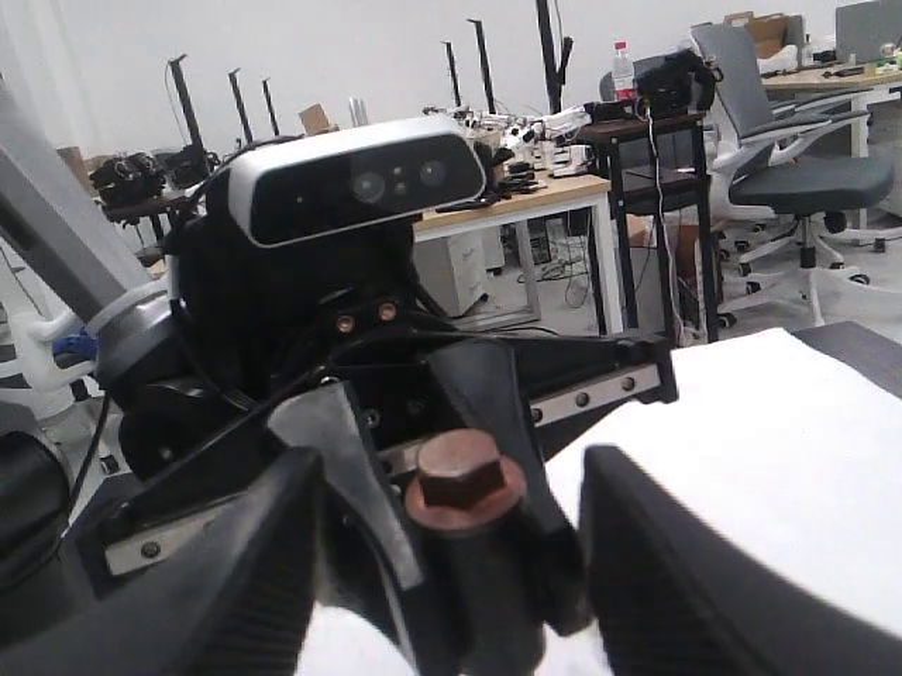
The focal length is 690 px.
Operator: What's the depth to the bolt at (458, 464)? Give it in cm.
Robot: I'd say 12.0 cm.
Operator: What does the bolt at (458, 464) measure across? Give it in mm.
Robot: That'd be about 15 mm.
